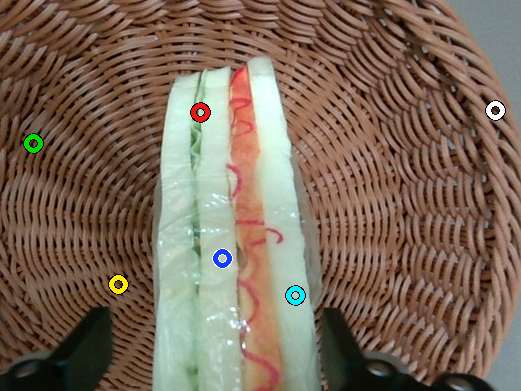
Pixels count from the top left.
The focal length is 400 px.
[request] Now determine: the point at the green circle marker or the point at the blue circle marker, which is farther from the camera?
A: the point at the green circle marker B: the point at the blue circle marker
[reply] A
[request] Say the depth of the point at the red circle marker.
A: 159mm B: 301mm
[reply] A
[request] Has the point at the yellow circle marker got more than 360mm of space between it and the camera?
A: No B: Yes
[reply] A
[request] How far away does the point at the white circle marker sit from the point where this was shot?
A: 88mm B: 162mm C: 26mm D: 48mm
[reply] B
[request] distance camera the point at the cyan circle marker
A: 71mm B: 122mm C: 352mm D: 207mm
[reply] B
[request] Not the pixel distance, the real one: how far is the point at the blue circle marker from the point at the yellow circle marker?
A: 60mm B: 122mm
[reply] B
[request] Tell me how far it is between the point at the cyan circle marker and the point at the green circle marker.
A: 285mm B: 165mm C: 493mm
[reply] B
